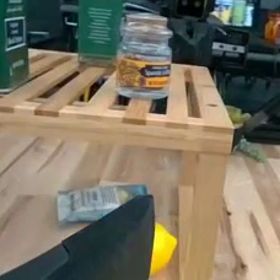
Q1. Now find how far the surface at column 96, row 232 is from the surface at column 274, row 71. Use mm.
A1. 1145 mm.

Q2. I'm trying to figure out if the surface at column 252, row 242 or the surface at column 120, row 65 is closer to the camera. Which?
A2. The surface at column 120, row 65.

Q3. From where the camera stands, is the surface at column 96, row 232 or the surface at column 274, row 71 closer?
A3. The surface at column 96, row 232.

Q4. The surface at column 25, row 46 — depth, in mm?
A4. 316 mm.

